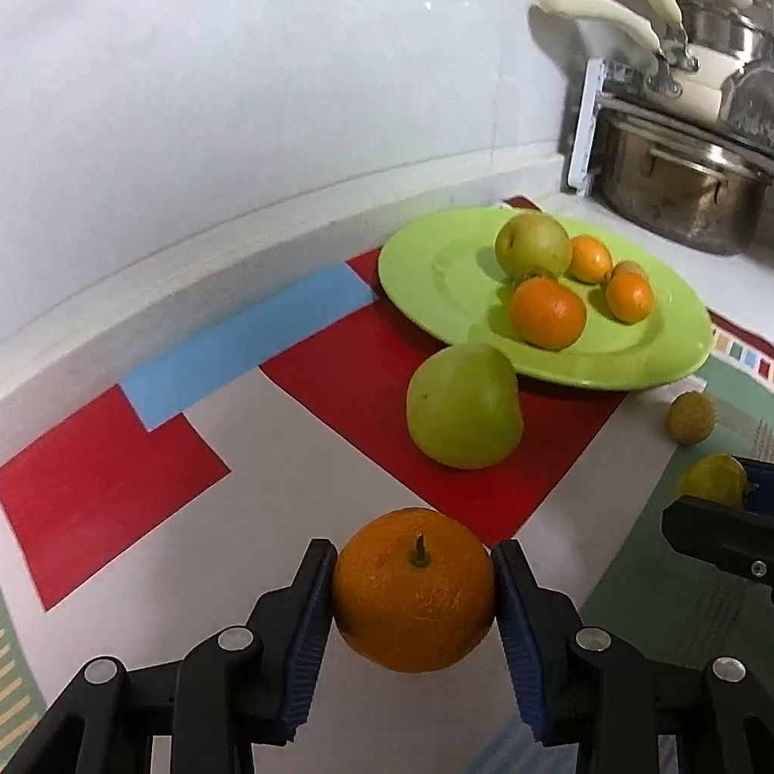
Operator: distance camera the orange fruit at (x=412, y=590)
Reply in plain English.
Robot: Around 9.5 centimeters.
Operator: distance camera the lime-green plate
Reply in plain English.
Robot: Around 28.8 centimeters.
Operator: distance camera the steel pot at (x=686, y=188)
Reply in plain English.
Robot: Around 35.1 centimeters.
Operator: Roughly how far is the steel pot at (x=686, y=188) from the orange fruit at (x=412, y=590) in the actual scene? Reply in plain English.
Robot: Around 45.7 centimeters, point to point.
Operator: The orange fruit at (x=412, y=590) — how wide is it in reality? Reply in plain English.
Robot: My estimate is 3.7 centimeters.
